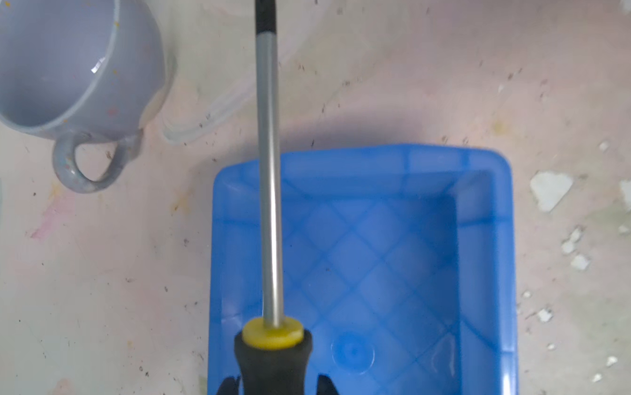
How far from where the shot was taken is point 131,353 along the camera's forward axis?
0.22m

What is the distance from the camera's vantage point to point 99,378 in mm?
227

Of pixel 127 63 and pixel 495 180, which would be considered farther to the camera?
pixel 127 63

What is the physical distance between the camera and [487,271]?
14.2cm

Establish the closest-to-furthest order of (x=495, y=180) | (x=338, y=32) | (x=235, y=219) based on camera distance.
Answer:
(x=495, y=180), (x=235, y=219), (x=338, y=32)

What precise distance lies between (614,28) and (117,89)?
0.28 meters

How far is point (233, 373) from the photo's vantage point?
0.520ft

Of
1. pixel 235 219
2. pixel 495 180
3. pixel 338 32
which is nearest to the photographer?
pixel 495 180

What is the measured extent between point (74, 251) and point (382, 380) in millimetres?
256

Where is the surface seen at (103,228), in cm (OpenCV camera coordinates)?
(-17.5, 2.4, 24.1)

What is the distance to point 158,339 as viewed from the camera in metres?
0.22

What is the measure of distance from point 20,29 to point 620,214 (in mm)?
378

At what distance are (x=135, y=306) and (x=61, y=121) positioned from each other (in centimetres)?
13.5

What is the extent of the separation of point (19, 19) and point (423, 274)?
0.31m

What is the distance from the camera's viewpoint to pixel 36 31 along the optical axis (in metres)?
0.21

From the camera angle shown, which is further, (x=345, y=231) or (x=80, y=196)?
(x=80, y=196)

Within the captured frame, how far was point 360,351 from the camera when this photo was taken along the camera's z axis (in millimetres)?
193

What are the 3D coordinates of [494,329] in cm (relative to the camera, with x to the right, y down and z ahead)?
(6.9, 4.8, 13.3)

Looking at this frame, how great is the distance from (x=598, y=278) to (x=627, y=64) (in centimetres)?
10.5

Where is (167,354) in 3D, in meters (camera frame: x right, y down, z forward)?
(-0.109, 0.107, 0.218)

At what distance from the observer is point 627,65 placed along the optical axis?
0.19m

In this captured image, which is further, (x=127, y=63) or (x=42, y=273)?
(x=42, y=273)

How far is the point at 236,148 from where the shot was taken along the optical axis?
22.5 cm
